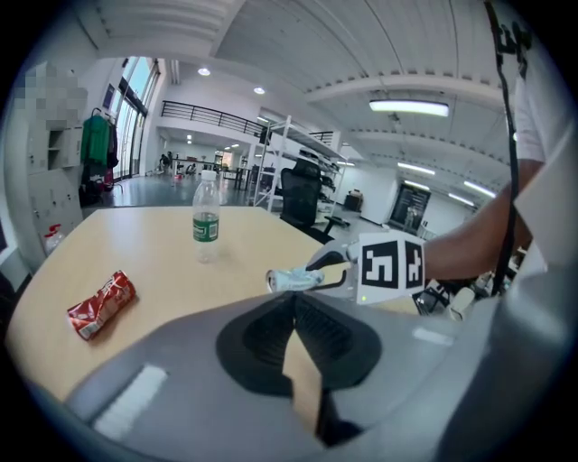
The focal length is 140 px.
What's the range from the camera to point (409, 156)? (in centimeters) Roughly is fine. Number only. 322
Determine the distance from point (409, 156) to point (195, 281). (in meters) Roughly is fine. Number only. 5.51
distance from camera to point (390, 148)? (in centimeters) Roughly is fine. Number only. 334
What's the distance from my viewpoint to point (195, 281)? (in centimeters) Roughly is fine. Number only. 26
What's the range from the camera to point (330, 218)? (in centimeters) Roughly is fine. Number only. 137
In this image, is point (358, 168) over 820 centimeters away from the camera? Nope
